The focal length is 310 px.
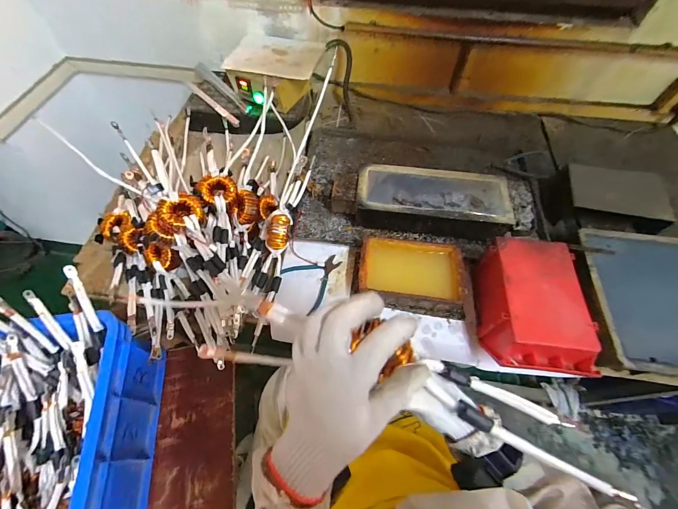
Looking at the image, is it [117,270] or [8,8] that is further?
[8,8]

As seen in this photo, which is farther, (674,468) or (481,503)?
(674,468)

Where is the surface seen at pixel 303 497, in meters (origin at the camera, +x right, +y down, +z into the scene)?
(-0.027, 0.188, 0.236)

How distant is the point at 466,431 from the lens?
13.25 inches

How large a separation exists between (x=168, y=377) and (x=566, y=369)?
77.6 centimetres

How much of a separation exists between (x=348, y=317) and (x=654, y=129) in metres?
1.317

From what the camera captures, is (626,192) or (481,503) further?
(626,192)

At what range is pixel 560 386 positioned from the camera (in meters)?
1.216

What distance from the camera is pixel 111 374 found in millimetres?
509

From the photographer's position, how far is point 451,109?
1.040m

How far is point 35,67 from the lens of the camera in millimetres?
1063

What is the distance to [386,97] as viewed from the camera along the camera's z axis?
107.9 centimetres

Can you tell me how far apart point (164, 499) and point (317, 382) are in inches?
23.16

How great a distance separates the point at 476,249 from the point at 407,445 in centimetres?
43.3

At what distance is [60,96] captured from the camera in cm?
101.9

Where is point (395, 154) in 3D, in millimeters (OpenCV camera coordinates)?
(164, -287, 877)

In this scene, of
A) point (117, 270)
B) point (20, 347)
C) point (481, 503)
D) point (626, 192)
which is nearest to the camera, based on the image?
point (481, 503)

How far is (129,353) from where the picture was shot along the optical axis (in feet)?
1.868

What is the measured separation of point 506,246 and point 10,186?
167.3 cm

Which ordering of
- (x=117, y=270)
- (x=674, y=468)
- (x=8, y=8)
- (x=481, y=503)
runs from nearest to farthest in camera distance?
(x=481, y=503) < (x=117, y=270) < (x=8, y=8) < (x=674, y=468)

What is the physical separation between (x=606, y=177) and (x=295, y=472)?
1.127 m

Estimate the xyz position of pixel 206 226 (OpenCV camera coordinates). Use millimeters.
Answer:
(-280, -60, 646)

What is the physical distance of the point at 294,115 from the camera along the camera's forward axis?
0.911 meters
